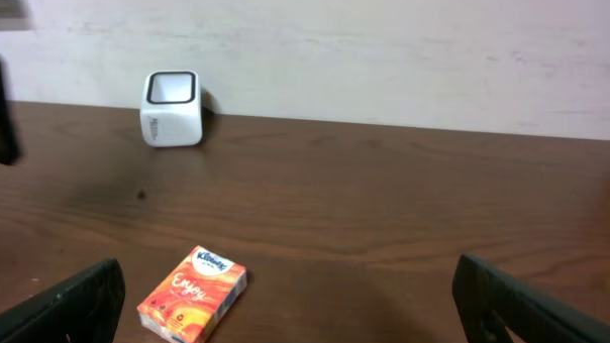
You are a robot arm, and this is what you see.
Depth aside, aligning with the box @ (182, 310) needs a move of 76 mm left and 126 mm down.
